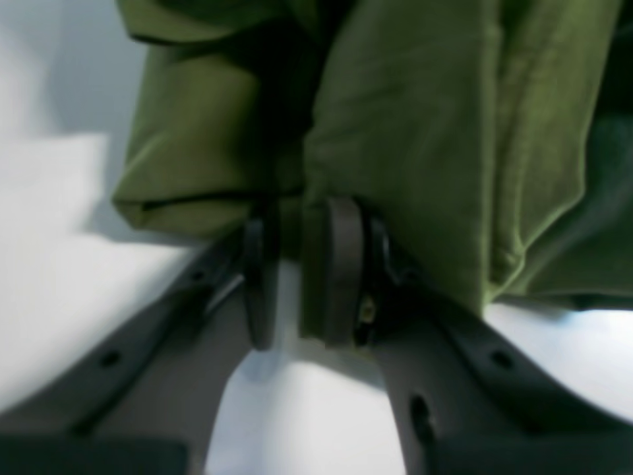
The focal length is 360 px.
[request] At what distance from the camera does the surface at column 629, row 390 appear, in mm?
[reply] Close to 135 mm.
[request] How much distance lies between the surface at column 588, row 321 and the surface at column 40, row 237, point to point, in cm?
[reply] Looks like 19.0 cm.
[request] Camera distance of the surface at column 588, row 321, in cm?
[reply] Around 13.8 cm.
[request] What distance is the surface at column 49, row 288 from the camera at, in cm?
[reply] Close to 9.7 cm.
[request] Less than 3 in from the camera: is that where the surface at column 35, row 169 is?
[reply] no
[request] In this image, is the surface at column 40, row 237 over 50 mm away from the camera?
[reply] yes
